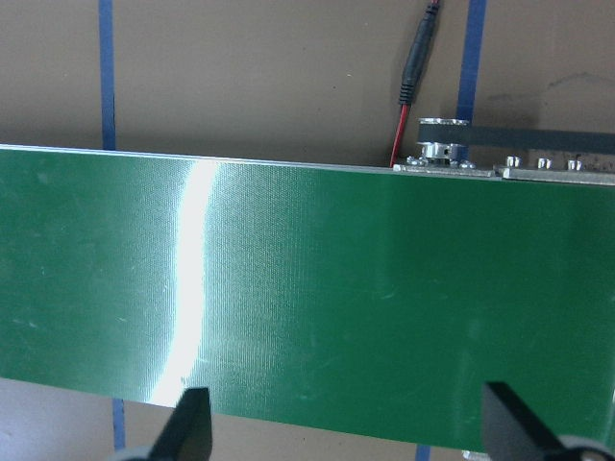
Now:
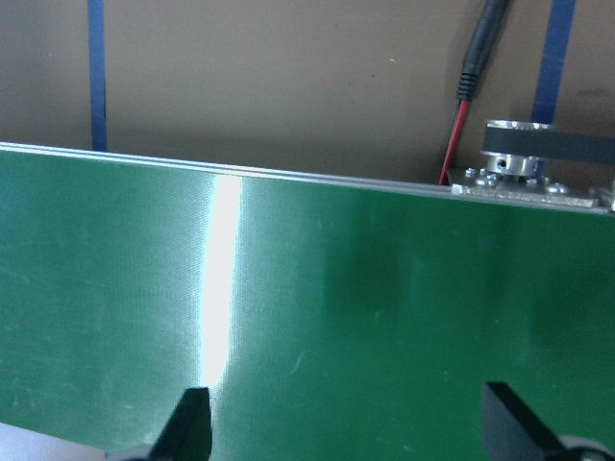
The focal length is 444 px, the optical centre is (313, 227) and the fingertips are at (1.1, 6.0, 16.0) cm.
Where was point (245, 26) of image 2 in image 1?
[231, 49]
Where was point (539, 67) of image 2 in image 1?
[459, 79]
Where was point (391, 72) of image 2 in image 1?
[348, 84]
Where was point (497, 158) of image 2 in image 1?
[428, 147]
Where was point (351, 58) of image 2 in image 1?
[317, 74]
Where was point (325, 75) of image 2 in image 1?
[296, 87]
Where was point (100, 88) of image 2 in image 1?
[110, 101]
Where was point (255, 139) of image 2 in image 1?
[239, 140]
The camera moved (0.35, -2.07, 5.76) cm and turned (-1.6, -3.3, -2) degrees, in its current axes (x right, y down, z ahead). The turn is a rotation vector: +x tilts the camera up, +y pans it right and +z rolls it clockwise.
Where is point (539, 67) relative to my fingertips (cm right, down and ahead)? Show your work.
Match in image 1: (459, 79)
Lens distortion: small
Corrected for the turn = (459, 79) rotated by (1.6, 3.3, 2) degrees = (495, 68)
Shift in x = 495 - 539 = -44 px
Pixels from centre = 495 - 313 = 182 px
Depth = (focal length * move right - pixels from centre * move ahead) / shift = (444 * 0.35 - 182 * 5.76) / (-44) = (155.4 - 1048.32) / (-44) = -892.92 / (-44) = 20.3 cm
Right of the camera = (x - centre x) * depth / focal length = (539 - 313) * 20.3 / 444 = 10.3 cm
Down from the camera = (y - centre y) * depth / focal length = (67 - 227) * 20.3 / 444 = -7.3 cm
Offset = (right, down, depth) - fingertips = (10.3, -7.3, 20.3) - (1.1, 6.0, 16.0) = (9.2, -13.3, 4.3) cm
Between the fingers? no
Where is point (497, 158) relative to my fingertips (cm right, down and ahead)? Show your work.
Match in image 1: (428, 147)
Lens distortion: small
Corrected for the turn = (428, 147) rotated by (1.6, 3.3, 2) degrees = (459, 137)
Shift in x = 459 - 497 = -38 px
Pixels from centre = 459 - 313 = 146 px
Depth = (focal length * move right - pixels from centre * move ahead) / shift = (444 * 0.35 - 146 * 5.76) / (-38) = (155.4 - 840.96) / (-38) = -685.56 / (-38) = 18.0 cm
Right of the camera = (x - centre x) * depth / focal length = (497 - 313) * 18.0 / 444 = 7.5 cm
Down from the camera = (y - centre y) * depth / focal length = (158 - 227) * 18.0 / 444 = -2.8 cm
Offset = (right, down, depth) - fingertips = (7.5, -2.8, 18.0) - (1.1, 6.0, 16.0) = (6.4, -8.8, 2.0) cm
Between the fingers? no
